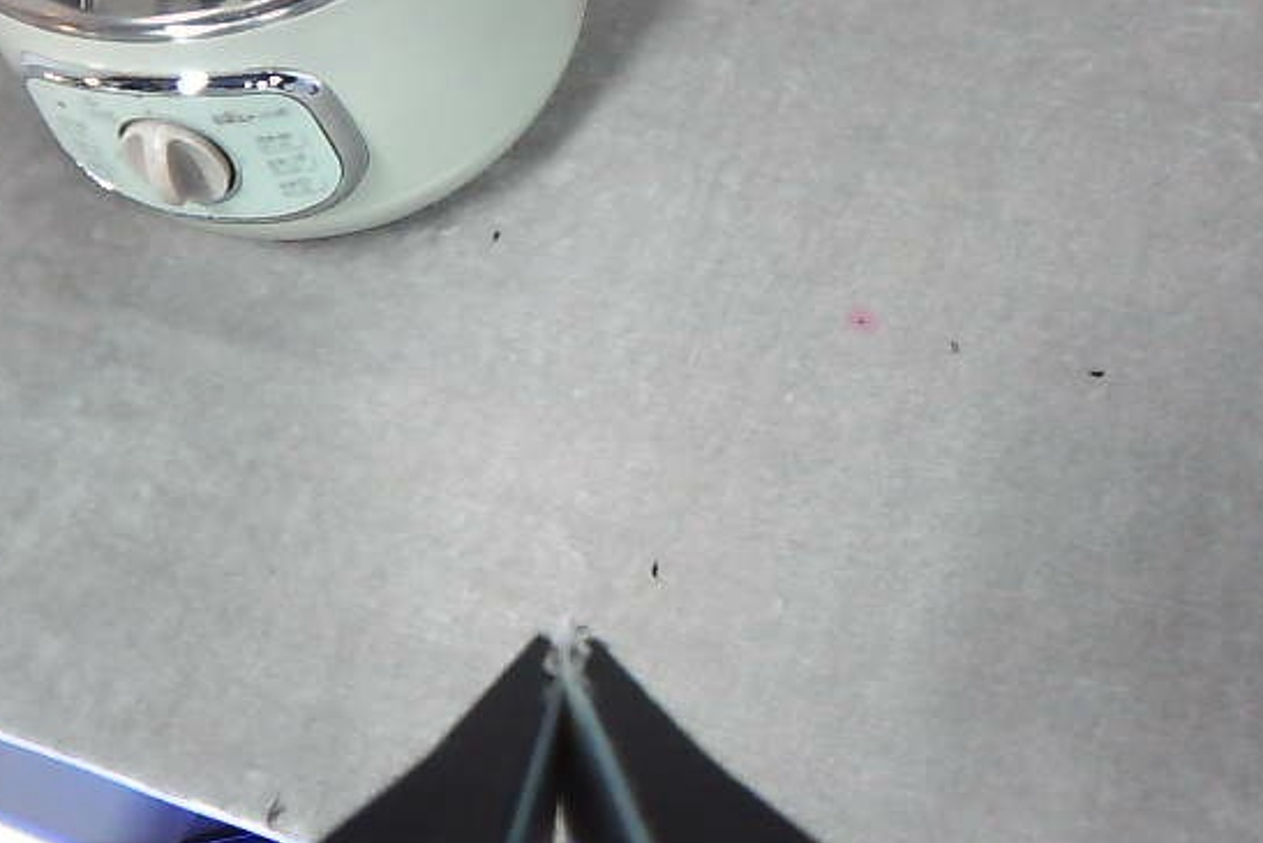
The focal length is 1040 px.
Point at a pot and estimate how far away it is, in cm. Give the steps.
Location: (419, 91)
Opposite edges: (17, 73), (562, 73)
Apparent size = 562 - 17 = 545 px
True size ≈ 20.4 cm
Depth = focal length * true size / apparent size = 1040 * 20.4 / 545 = 38.9 cm
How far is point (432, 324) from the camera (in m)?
0.440
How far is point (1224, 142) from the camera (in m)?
0.431
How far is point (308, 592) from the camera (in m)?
0.404
